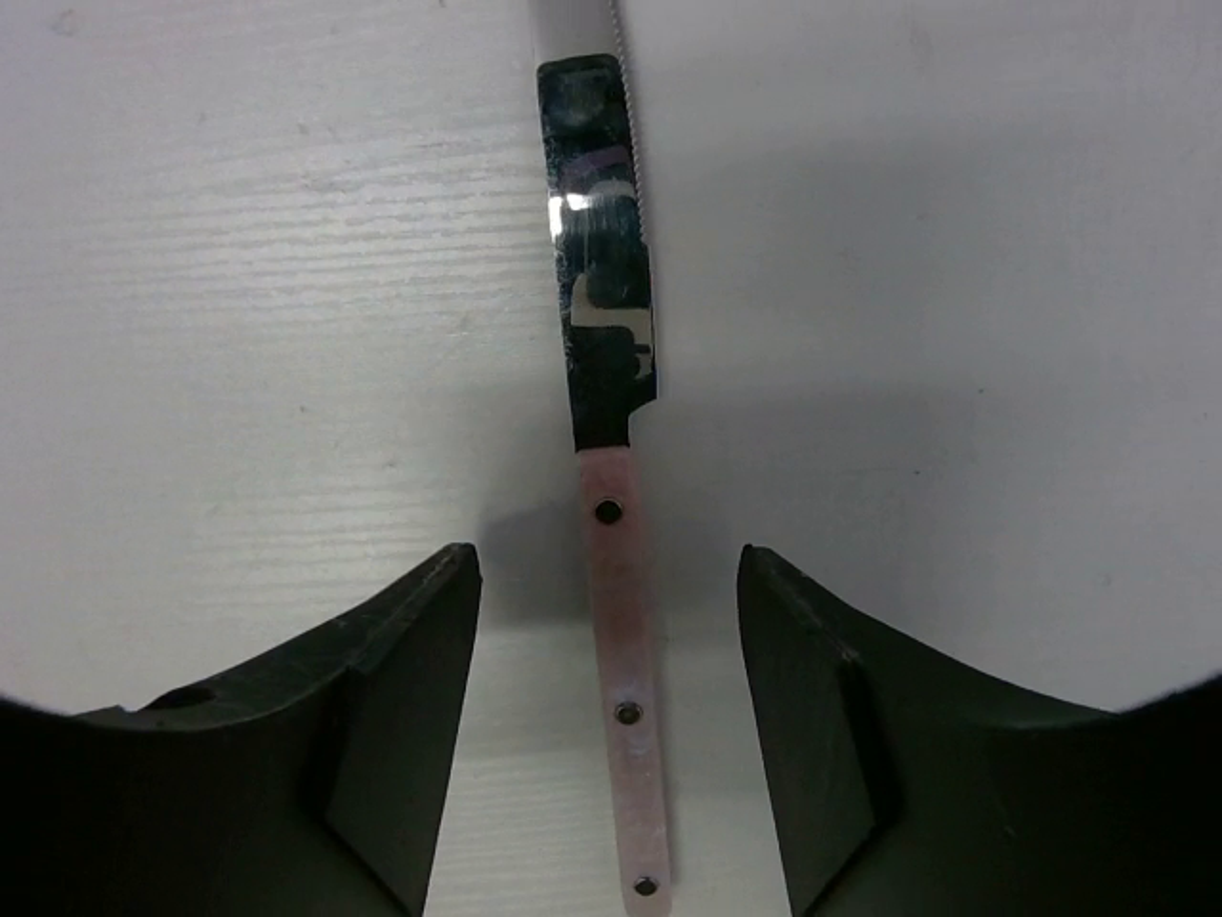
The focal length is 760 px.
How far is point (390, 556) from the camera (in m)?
0.158
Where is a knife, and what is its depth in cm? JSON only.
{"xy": [579, 39], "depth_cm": 13.1}
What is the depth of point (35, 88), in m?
0.135
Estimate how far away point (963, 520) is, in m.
0.154
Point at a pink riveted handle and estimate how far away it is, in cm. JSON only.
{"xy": [608, 476], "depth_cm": 15.0}
